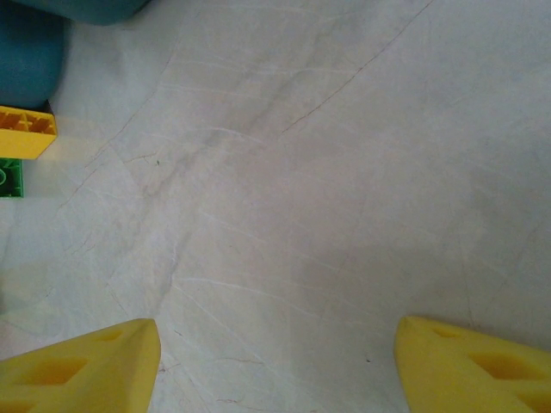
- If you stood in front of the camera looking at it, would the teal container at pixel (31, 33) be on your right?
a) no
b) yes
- b
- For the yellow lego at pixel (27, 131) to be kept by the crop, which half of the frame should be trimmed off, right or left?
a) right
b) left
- a
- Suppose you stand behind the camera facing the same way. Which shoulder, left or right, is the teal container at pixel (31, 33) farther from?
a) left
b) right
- b
